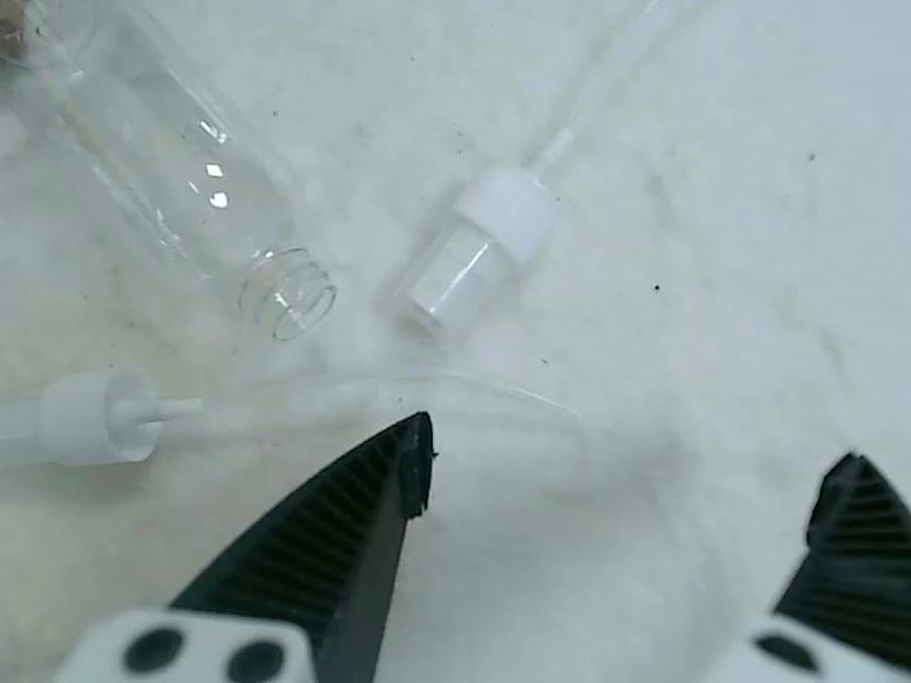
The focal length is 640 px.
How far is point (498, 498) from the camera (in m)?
0.152
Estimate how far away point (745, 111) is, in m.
0.168
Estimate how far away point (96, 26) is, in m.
0.193
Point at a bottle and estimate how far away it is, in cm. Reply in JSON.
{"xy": [201, 188], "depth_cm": 17.7}
